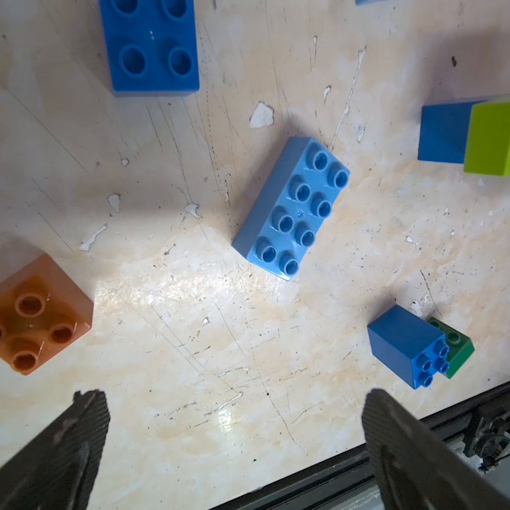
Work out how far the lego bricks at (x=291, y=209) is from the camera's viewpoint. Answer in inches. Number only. 5.5
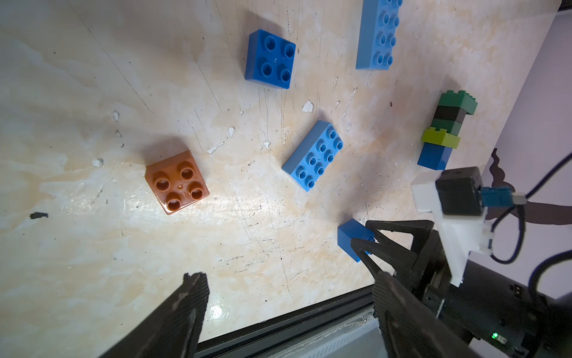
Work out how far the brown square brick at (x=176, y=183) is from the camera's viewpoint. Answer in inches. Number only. 5.5
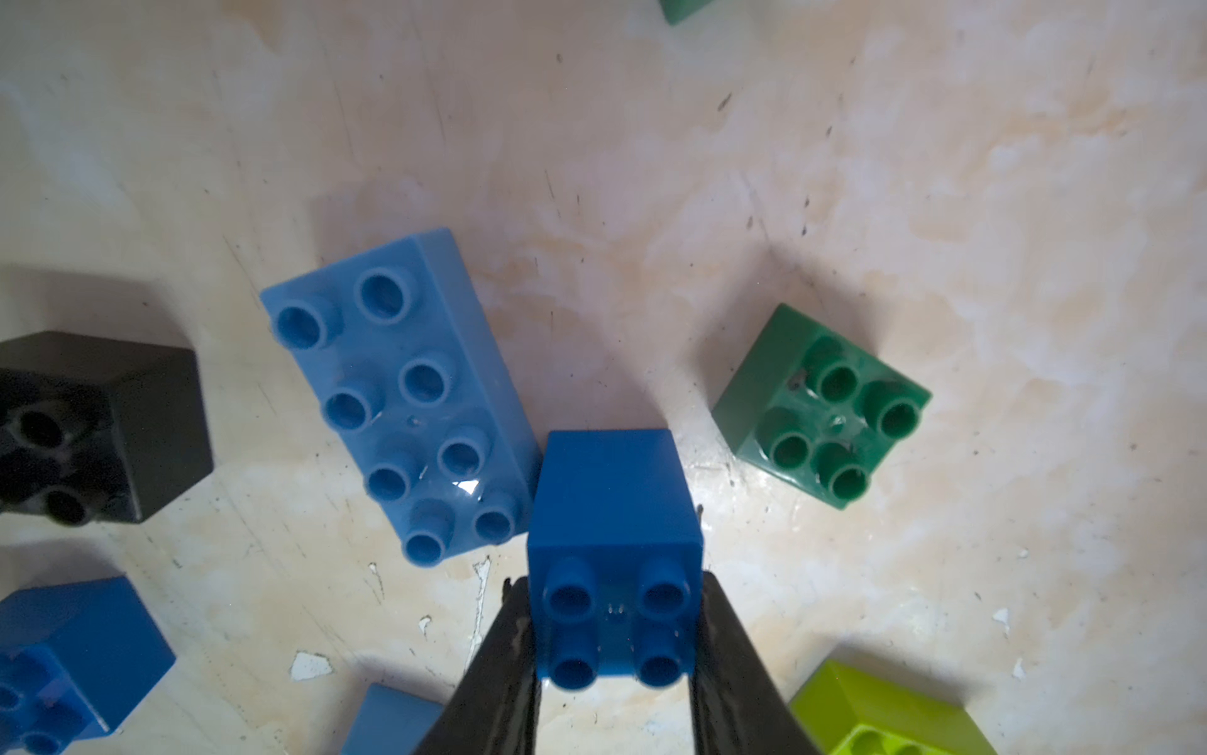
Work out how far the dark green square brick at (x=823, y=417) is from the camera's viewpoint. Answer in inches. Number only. 3.5
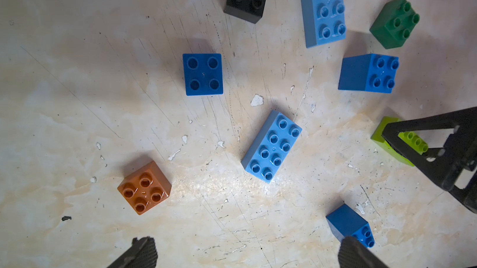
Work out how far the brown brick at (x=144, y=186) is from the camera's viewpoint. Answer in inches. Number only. 6.7
